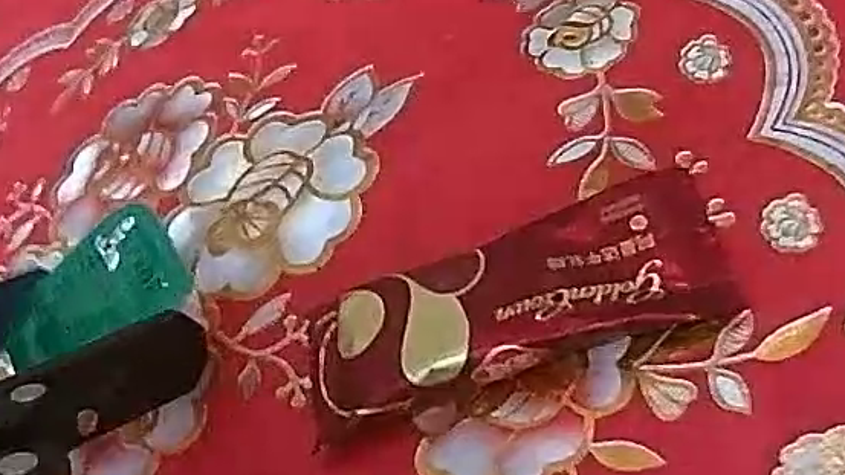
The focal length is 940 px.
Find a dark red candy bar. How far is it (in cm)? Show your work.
Pixel: (619, 261)
Opposite edges: (317, 360), (715, 236)
Apparent size = √((715 - 317)² + (360 - 236)²) = 417 px
Real size ≈ 8.1 cm
Depth = focal length × real size / apparent size = 940 × 8.1 / 417 = 18.3 cm
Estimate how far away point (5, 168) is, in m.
0.301
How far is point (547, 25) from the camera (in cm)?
21.0
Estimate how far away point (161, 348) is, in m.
0.193
